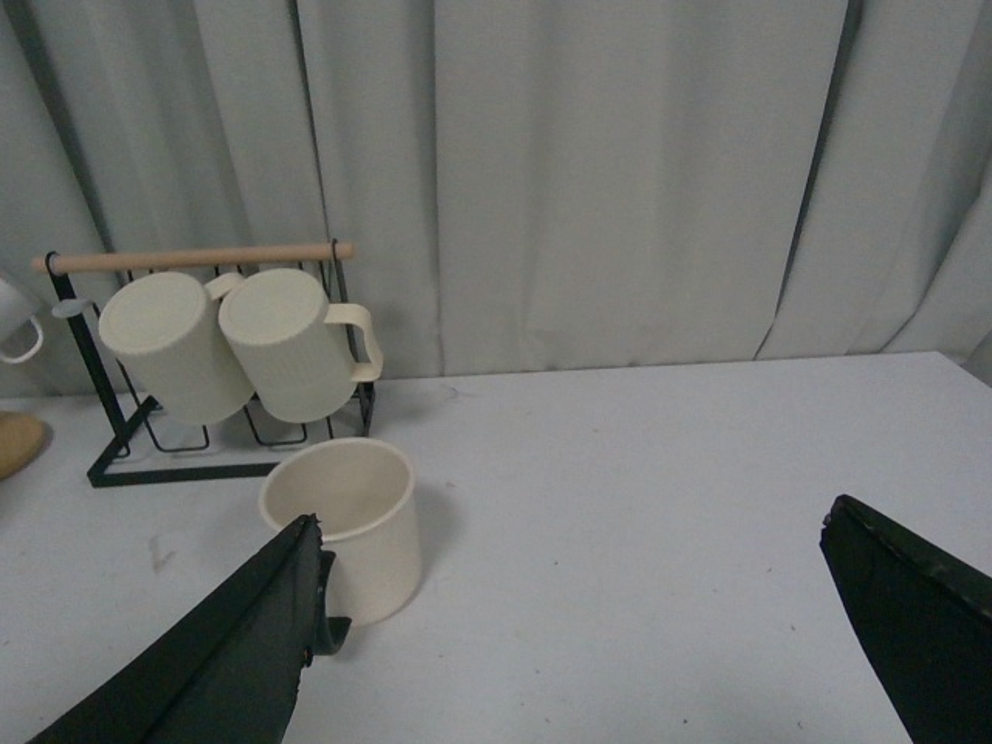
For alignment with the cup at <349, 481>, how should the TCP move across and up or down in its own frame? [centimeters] You'd move 11.1 cm left and 20.7 cm down.
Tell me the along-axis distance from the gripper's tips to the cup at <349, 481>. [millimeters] Around 260 mm to go.
